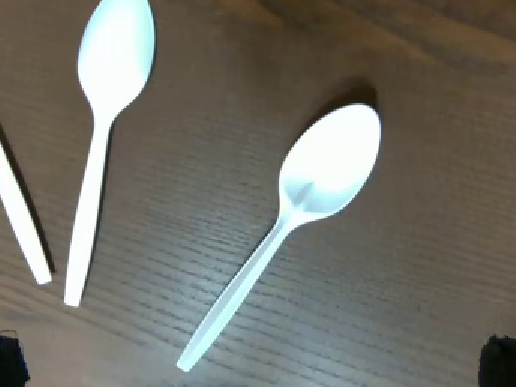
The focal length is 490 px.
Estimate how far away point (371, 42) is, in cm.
22.9
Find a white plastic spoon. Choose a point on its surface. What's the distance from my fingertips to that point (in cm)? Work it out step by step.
Where the fingertips would meet: at (242, 364), depth: about 9.5 cm
White plastic spoon: at (330, 159), depth: about 22.8 cm
Ahead = object depth - fingertip depth = 22.8 - 9.5 = 13.3 cm
Right of the fingertips: about 4.0 cm
Down from the fingertips: about -4.9 cm
Distance = sqrt(ahead^2 + right^2 + down^2) = sqrt(13.3^2 + 4.0^2 + (-4.9)^2) = 14.7 cm
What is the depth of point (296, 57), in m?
0.234
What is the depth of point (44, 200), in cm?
25.9
